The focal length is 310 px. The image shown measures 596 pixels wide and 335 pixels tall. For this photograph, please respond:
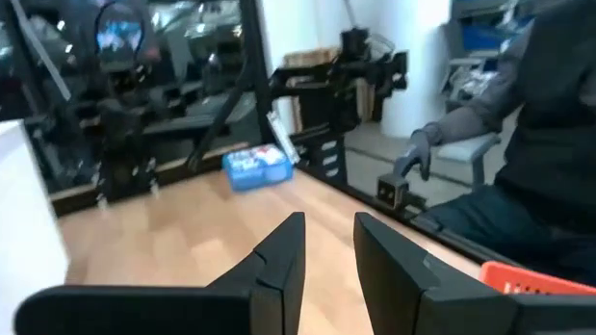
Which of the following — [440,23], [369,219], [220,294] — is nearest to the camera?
[220,294]

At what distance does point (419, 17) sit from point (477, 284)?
2653mm

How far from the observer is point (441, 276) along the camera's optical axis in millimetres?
63

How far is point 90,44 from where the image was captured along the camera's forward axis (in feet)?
1.99

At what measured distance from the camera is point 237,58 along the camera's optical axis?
2.317 ft

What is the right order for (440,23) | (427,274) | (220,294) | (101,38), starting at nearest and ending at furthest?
(220,294)
(427,274)
(101,38)
(440,23)

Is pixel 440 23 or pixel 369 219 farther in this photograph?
pixel 440 23

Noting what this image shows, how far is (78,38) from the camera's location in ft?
1.96

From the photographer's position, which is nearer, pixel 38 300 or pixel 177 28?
pixel 38 300

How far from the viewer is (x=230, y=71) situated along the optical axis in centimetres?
70.9

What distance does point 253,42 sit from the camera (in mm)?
693

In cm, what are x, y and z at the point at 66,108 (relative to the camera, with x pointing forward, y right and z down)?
(62.5, -46.8, -12.0)

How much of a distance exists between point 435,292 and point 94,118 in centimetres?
74.9

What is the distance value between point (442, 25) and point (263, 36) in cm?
212.4

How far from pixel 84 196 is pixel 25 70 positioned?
0.856ft

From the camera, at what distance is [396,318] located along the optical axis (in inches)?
2.78

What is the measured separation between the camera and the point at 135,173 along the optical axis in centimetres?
66.5

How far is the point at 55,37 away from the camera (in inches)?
23.18

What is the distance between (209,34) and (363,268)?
69.3cm

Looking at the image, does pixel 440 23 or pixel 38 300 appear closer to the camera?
pixel 38 300

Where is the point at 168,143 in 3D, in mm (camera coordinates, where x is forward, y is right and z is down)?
(702, -292, -53)

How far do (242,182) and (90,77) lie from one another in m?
0.37

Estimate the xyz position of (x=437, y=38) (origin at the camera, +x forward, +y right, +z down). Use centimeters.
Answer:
(234.1, 104.9, -97.2)
